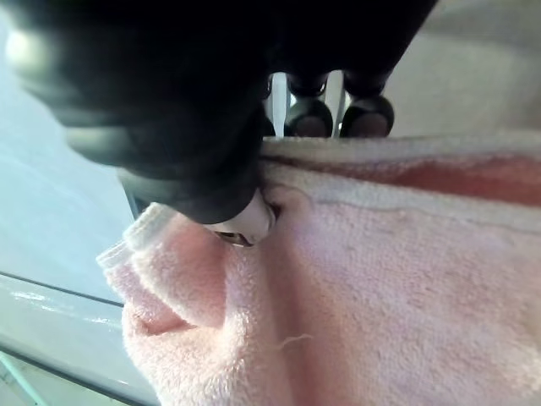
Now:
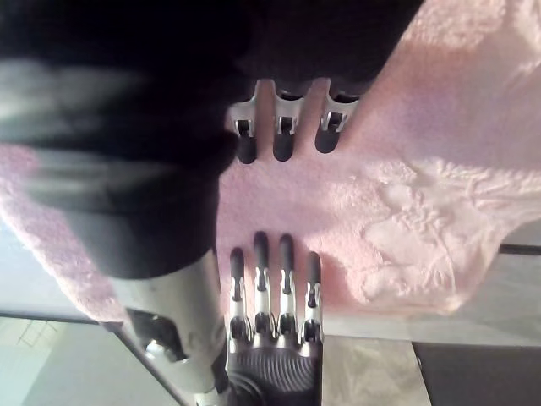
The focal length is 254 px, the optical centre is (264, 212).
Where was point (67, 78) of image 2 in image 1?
moved
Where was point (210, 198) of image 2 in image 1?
on the gripper
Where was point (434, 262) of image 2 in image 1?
out of view
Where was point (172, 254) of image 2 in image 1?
on the gripper
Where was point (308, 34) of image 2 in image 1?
on the gripper
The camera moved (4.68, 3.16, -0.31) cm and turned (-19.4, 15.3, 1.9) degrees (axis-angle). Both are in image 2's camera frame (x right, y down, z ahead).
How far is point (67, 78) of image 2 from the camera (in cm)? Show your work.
Match in image 1: it moved, so can't triangulate
Depth ~ 3.7 cm
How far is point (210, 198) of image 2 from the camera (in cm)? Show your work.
Match in image 1: it moves with the camera, so can't triangulate
Depth ~ 6.3 cm
